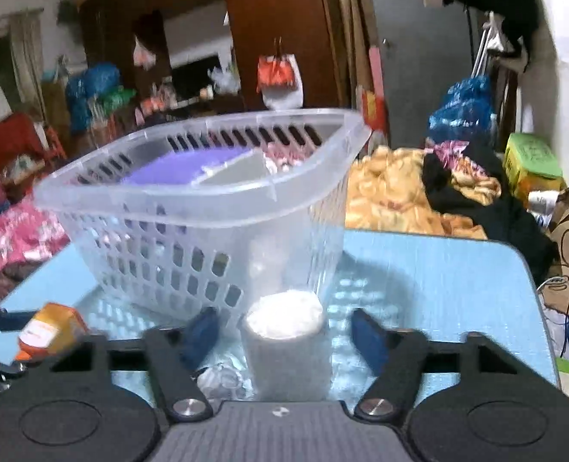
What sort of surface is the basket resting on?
A pale blue tabletop
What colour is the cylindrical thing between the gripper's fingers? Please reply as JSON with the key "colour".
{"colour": "white"}
Estimate, in the real 3D scene, the distance from the surface at <56, 117> to the basket at <203, 225>. Give it in centimetres. Roughly is fine.
387 centimetres
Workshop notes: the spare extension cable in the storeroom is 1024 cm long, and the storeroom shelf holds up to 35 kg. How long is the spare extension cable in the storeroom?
The spare extension cable is 1024 cm long.
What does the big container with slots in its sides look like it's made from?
It looks like it's made of translucent plastic.
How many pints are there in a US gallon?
There are 8 US pints in a US gallon.
